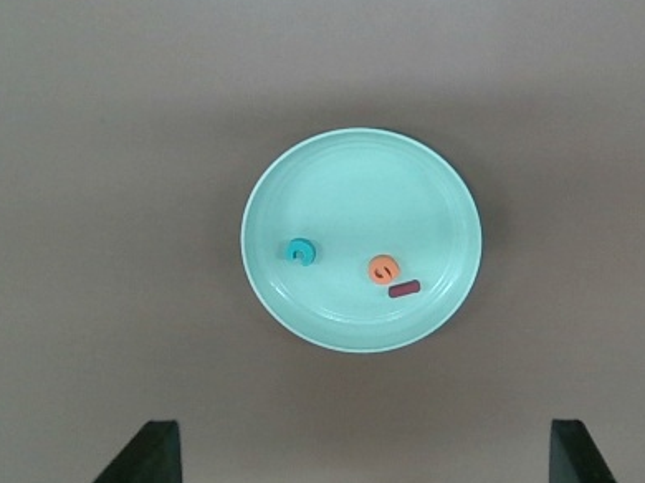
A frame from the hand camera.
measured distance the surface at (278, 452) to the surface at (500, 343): 235 mm
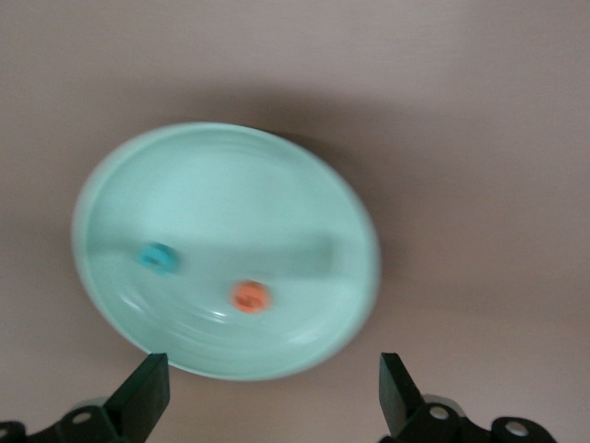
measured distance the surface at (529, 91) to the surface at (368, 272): 146 mm
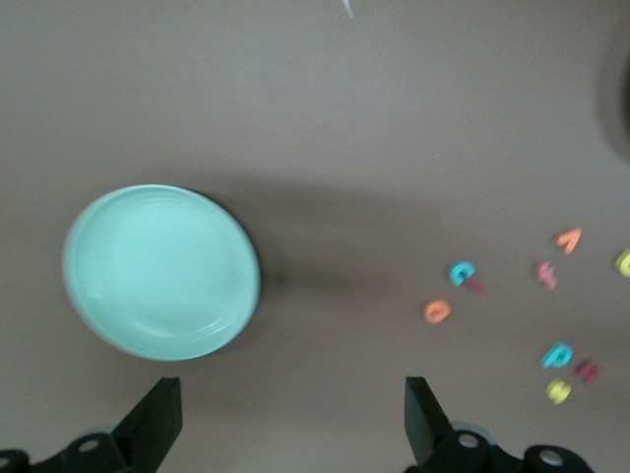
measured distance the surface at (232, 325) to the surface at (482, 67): 373 mm
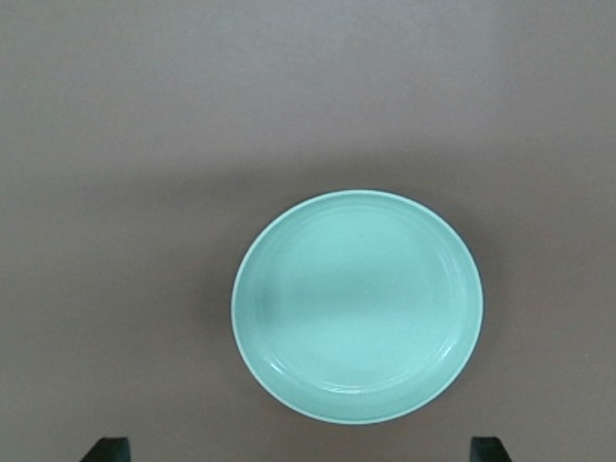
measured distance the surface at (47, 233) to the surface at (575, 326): 440 mm
